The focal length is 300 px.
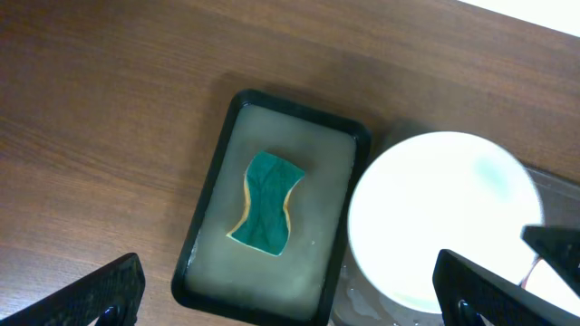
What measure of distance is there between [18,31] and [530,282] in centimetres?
78.5

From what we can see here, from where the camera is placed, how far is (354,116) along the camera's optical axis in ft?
1.41

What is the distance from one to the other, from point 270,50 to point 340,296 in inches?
14.05

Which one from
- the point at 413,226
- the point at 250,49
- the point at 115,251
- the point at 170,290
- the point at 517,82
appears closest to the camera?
the point at 413,226

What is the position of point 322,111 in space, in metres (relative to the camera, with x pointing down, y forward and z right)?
(-0.068, 0.389, 0.041)

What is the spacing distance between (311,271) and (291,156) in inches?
6.06

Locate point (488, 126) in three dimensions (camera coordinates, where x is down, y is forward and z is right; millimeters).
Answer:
(-58, 454, 308)

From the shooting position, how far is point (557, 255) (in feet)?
0.87

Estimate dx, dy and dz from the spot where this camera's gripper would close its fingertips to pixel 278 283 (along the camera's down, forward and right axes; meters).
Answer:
(0.120, 0.279, -0.014)

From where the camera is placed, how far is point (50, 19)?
40.3cm

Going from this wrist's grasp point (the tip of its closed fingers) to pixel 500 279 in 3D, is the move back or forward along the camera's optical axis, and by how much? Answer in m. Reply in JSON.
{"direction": "back", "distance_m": 0.022}

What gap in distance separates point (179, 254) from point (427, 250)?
0.27 meters

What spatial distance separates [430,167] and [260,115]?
0.23 meters

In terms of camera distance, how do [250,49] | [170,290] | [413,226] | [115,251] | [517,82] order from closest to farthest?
[413,226] < [170,290] < [115,251] < [250,49] < [517,82]

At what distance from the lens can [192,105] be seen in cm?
40.5

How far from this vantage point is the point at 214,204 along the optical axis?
1.250 feet

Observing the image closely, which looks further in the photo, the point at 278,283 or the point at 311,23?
the point at 311,23

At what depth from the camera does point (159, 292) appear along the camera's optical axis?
1.175ft

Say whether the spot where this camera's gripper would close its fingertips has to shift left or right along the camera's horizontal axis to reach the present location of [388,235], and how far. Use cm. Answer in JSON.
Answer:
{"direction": "right", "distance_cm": 9.8}

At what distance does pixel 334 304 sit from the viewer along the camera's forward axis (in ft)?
1.24

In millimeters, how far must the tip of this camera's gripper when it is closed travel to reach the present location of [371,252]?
215

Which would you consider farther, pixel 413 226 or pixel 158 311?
pixel 158 311

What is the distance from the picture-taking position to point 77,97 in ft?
1.27

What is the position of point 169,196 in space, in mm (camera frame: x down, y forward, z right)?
(43, 380, -156)

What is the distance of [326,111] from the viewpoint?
1.399ft

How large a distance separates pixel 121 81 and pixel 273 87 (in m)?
0.21
